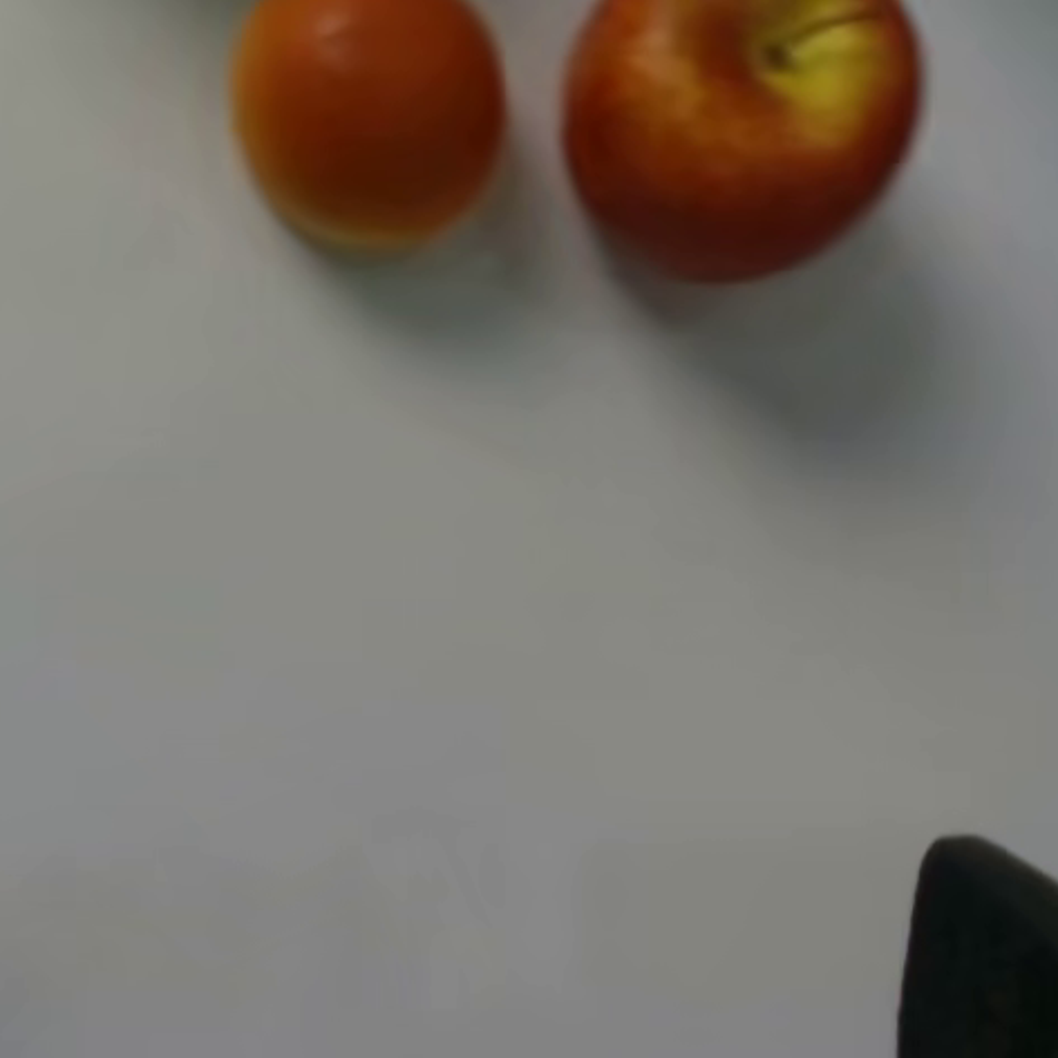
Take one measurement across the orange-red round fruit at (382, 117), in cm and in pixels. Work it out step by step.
Actual size ≈ 6.1 cm
Edges: (233, 117), (506, 117)
Size in pixels = 506 − 233 = 273 px
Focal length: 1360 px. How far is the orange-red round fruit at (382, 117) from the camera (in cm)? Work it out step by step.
Depth = focal length × actual size / size in pixels = 1360 × 6.1 / 273 = 30.4 cm
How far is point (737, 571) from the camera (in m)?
0.367
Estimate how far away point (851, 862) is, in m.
0.374
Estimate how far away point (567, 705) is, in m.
0.359
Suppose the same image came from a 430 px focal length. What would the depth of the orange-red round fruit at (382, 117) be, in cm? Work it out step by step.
Depth = focal length × actual size / size in pixels = 430 × 6.1 / 273 = 9.6 cm
